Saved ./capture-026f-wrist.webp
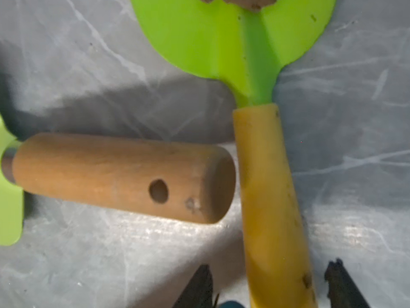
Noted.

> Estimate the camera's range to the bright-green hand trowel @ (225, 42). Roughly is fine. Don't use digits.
One hundred one millimetres.
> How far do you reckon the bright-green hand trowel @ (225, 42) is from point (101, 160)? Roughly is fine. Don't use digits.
Fifty-five millimetres.
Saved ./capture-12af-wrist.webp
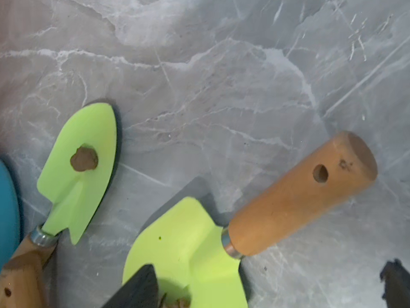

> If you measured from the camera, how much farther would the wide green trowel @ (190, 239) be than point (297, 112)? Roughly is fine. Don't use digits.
Thirty-eight millimetres.
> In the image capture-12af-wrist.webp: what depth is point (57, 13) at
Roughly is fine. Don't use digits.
Two hundred ninety-five millimetres.
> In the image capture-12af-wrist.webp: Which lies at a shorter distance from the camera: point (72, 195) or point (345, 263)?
Point (345, 263).
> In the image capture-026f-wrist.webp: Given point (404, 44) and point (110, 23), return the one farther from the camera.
Point (110, 23).
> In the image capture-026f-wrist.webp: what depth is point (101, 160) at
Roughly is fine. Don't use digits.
One hundred three millimetres.
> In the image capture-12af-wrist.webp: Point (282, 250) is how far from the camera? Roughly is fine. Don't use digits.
One hundred fifty-seven millimetres.
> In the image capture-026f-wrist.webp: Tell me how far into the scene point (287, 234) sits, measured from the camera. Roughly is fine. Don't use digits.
Ninety-four millimetres.
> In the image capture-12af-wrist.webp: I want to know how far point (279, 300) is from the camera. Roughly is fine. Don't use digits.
One hundred fifty-nine millimetres.
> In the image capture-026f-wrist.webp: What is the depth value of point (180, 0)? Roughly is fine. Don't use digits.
One hundred millimetres.
